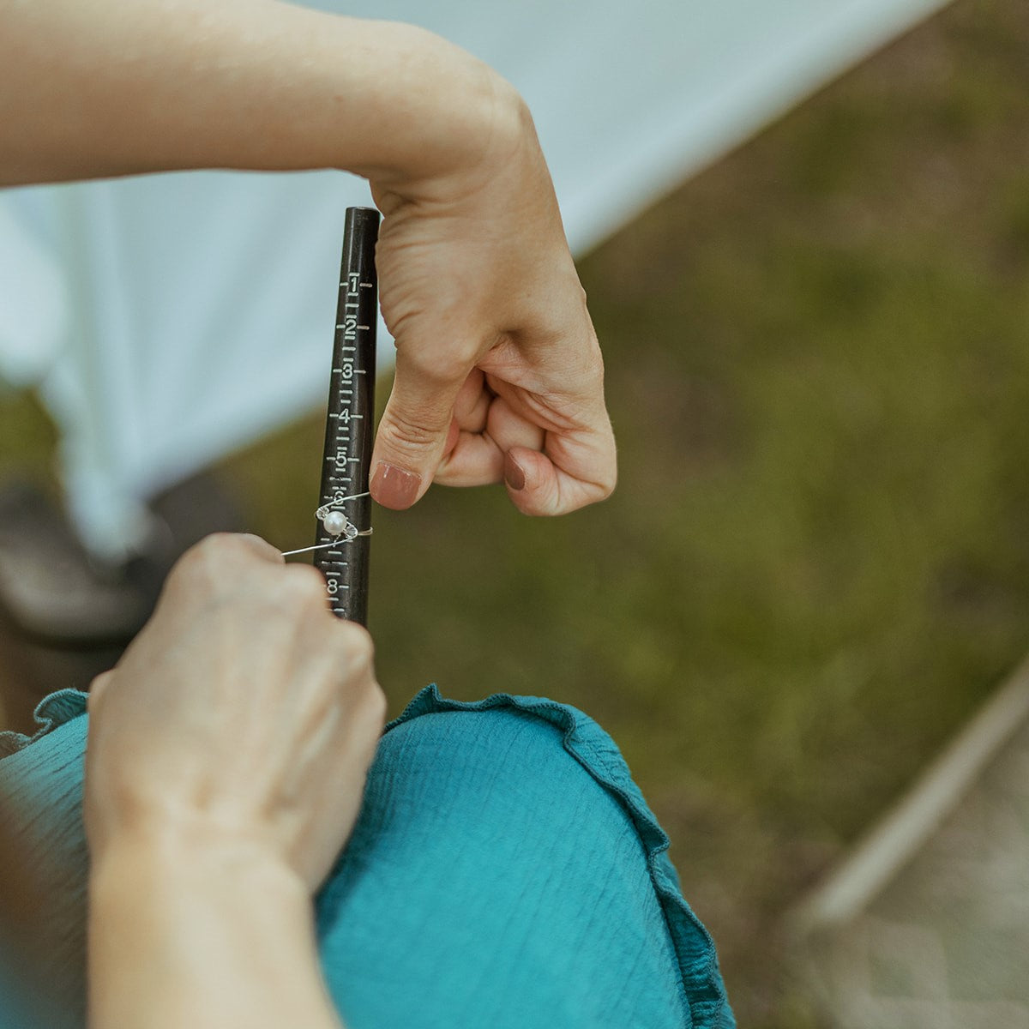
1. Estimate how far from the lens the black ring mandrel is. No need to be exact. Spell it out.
fifty centimetres
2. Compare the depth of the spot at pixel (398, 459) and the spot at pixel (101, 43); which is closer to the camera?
the spot at pixel (101, 43)
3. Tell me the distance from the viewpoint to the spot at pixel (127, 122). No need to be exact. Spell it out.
forty-four centimetres
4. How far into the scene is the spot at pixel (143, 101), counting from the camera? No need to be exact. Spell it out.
forty-four centimetres
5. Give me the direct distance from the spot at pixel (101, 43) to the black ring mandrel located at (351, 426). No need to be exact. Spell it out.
fourteen centimetres
